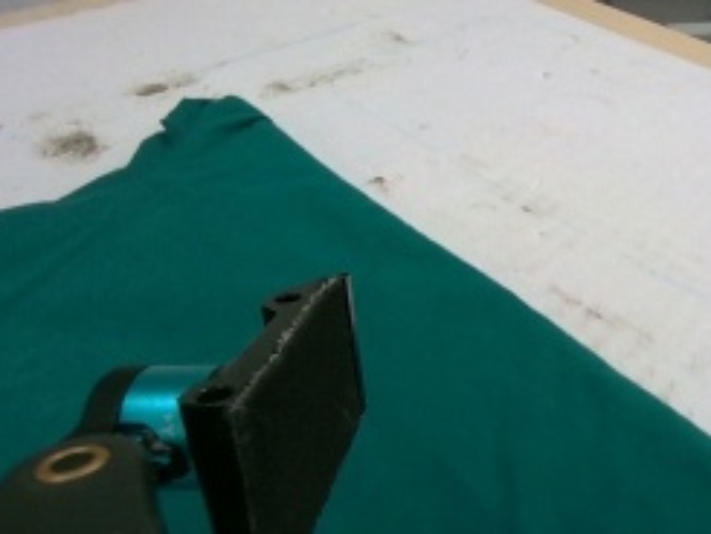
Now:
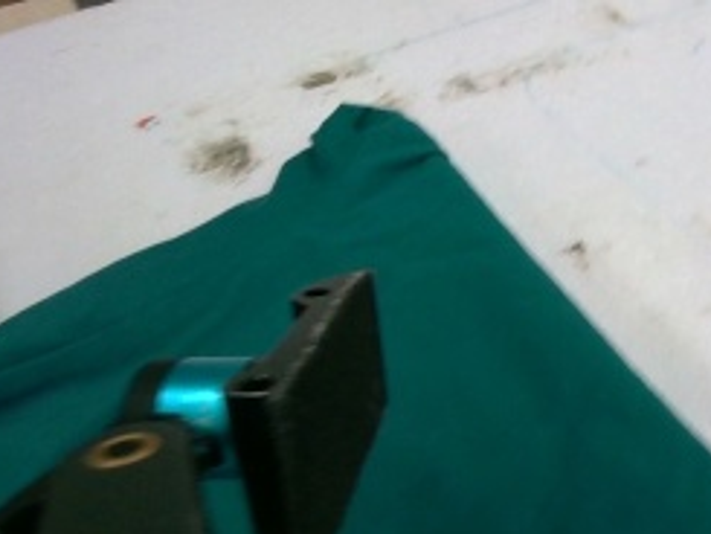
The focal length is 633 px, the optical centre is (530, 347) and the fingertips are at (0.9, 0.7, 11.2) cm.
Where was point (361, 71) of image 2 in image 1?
[189, 82]
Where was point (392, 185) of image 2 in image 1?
[240, 150]
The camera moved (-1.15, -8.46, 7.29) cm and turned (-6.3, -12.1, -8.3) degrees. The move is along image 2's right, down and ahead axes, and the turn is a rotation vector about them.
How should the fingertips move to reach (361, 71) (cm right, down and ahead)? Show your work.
Match in image 1: (189, 82)
Lens distortion: small
Without the rotation = (189, 82) rotated by (6.3, 12.1, 8.3) degrees = (376, -15)
Shift in y = -15 − 71 = -86 px
Pixels from centre = -15 − 347 = -362 px
Depth = (focal length × move down − pixels from centre × move ahead) / shift = (633 × (-8.46) − (-362) × 7.29) / (-86) = (-5355.18 − (-2638.98)) / (-86) = -2716.2 / (-86) = 31.6 cm
Right of the camera = (x − centre x) × depth / focal length = (361 − 530) × 31.6 / 633 = -8.4 cm
Down from the camera = (y − centre y) × depth / focal length = (71 − 347) × 31.6 / 633 = -13.8 cm
Offset = (right, down, depth) − fingertips = (-8.4, -13.8, 31.6) − (0.9, 0.7, 11.2) = (-9.3, -14.5, 20.4) cm
Between the fingers? no
